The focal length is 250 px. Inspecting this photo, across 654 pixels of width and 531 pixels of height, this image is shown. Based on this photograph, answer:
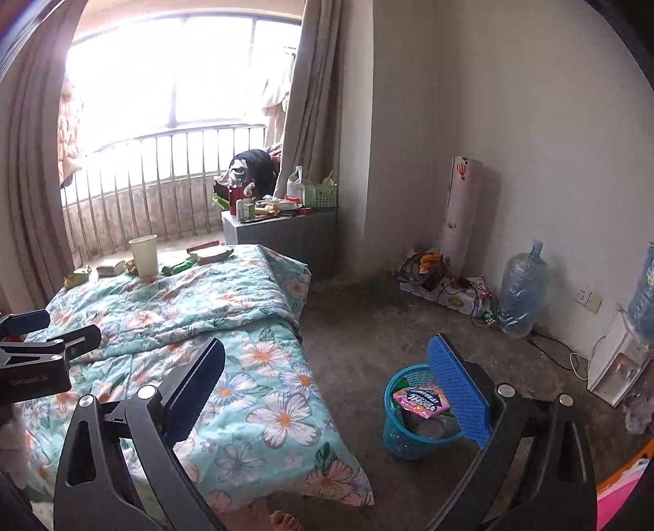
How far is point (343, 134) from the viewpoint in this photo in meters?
1.350

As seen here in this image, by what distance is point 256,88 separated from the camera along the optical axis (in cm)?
187.0

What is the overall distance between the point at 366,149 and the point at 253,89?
69.42 inches

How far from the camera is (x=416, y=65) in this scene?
3.575 ft

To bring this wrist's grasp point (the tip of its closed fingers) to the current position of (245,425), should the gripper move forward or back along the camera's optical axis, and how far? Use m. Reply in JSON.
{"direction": "forward", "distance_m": 0.086}

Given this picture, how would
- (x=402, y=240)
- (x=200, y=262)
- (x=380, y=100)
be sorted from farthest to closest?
(x=402, y=240) → (x=380, y=100) → (x=200, y=262)

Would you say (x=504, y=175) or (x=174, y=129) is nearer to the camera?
(x=504, y=175)

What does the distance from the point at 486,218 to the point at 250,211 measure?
1.363m

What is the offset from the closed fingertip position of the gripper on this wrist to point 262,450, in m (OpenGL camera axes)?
(-0.061, -0.138, -0.062)

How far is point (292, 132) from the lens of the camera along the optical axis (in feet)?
4.356

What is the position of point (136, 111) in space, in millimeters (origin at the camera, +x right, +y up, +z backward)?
(-1808, 1519, -1531)

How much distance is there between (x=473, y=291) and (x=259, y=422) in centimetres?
133.6

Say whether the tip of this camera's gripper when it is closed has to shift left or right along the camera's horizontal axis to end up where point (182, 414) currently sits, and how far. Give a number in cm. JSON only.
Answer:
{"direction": "left", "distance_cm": 5.0}

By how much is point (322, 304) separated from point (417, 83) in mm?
1447

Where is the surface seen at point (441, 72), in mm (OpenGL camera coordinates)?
(799, 1347, -1182)

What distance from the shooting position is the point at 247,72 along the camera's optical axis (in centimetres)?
194.4

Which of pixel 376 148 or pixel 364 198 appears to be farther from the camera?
pixel 364 198

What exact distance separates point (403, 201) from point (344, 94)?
0.766 m

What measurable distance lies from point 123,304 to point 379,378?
2.767 feet

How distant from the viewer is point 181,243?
2.056 meters

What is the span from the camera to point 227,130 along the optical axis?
2004mm

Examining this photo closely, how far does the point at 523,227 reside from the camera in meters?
1.071

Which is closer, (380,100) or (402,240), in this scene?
(380,100)

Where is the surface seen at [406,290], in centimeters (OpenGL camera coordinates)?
(47.7, -12.2, -142.1)

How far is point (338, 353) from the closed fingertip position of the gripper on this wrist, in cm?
90.7

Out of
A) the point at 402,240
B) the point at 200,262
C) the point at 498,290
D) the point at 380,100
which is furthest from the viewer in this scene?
the point at 402,240

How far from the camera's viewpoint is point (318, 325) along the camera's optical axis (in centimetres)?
114.6
